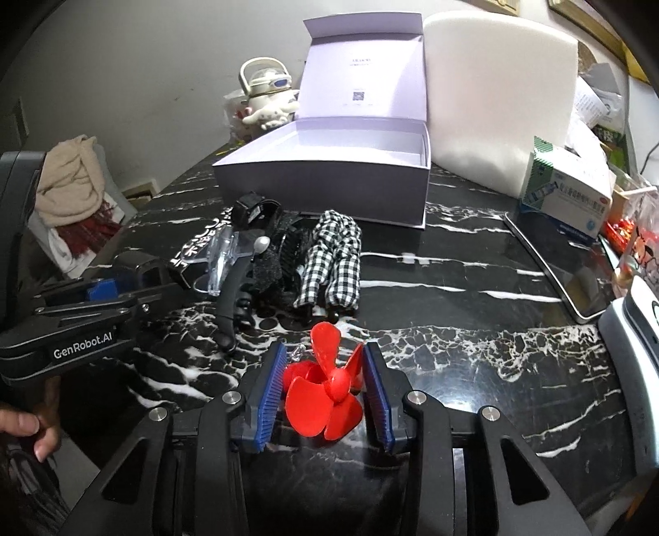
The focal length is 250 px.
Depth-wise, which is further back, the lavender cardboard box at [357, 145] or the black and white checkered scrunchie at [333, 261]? The lavender cardboard box
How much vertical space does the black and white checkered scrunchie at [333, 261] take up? 3.0 centimeters
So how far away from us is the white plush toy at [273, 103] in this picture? 35.2 centimeters
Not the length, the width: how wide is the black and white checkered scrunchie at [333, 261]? 3.4 centimeters
